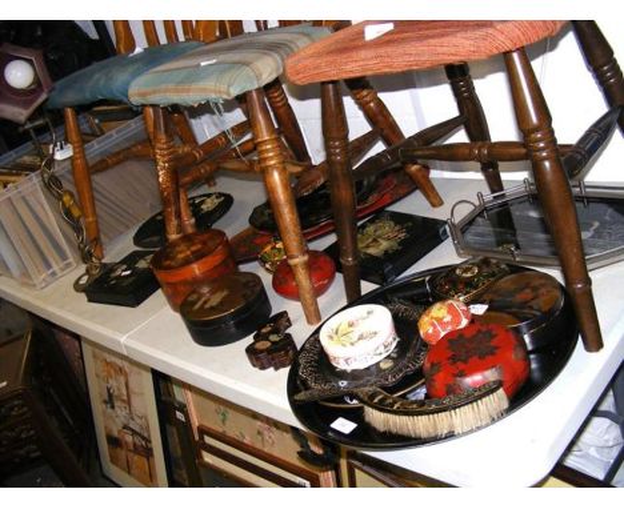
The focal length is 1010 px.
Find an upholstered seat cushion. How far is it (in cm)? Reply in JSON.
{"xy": [408, 47], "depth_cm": 138.0}
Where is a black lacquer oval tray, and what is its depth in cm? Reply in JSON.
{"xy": [407, 329], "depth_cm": 160.8}
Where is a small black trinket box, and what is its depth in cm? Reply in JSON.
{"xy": [392, 244], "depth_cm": 191.3}
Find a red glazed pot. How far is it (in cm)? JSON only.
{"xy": [476, 360], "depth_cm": 141.0}
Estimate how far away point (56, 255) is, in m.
2.372
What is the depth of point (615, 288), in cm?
160.3
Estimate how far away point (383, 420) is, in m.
1.465
